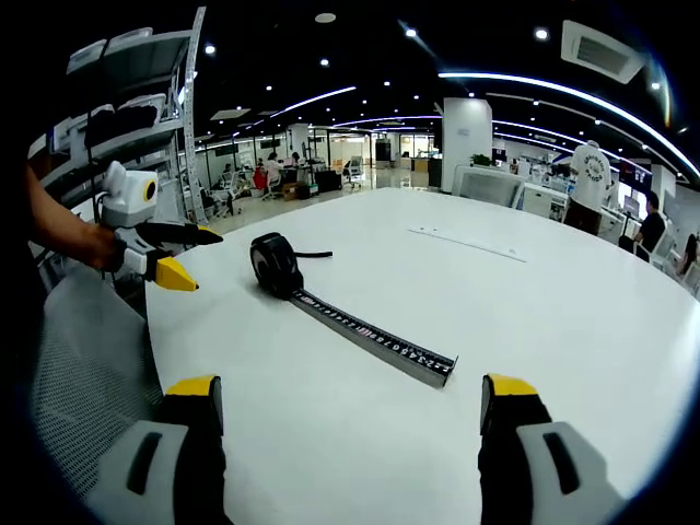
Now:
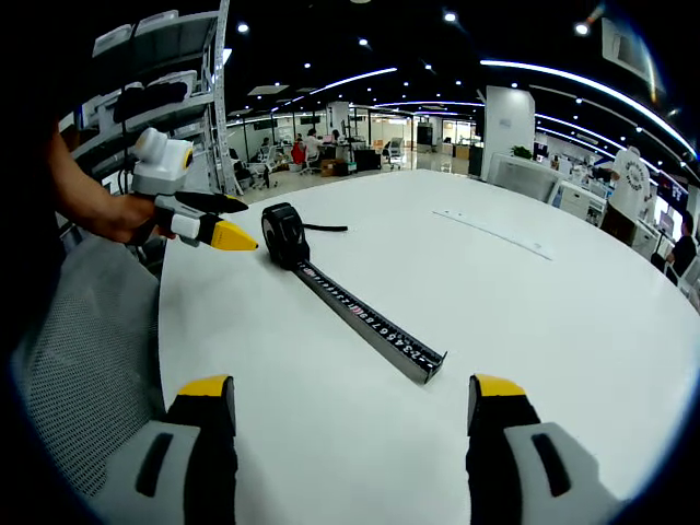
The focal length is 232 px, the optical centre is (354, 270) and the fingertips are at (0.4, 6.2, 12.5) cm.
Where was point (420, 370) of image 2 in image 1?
[437, 375]
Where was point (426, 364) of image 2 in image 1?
[441, 369]
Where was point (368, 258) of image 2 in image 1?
[358, 281]
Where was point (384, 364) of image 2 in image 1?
[398, 376]
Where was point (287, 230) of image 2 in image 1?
[281, 260]
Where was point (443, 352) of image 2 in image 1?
[455, 357]
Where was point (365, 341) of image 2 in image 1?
[378, 359]
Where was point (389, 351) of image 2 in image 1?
[404, 364]
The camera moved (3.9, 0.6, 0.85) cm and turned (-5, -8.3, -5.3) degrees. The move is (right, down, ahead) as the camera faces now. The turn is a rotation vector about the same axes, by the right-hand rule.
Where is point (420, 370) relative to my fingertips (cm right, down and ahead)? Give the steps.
Match in image 1: (437, 375)
Lens distortion: too large to triangulate
Estimated depth ≈ 17.1 cm
Right of the camera ≈ 5.4 cm
Down from the camera ≈ 8.1 cm
From the fingertips = (right, down, depth) - fingertips = (5.4, 8.1, 17.1) - (0.4, 6.2, 12.5) = (5.0, 1.9, 4.6) cm
Between the fingers? no
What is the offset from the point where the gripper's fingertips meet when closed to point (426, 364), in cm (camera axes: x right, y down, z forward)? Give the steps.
Match in image 1: (441, 369)
Lens distortion: too large to triangulate
Estimated depth ≈ 17.3 cm
Right of the camera ≈ 5.9 cm
Down from the camera ≈ 7.7 cm
From the fingertips = (right, down, depth) - fingertips = (5.9, 7.7, 17.3) - (0.4, 6.2, 12.5) = (5.5, 1.5, 4.8) cm
Between the fingers? no
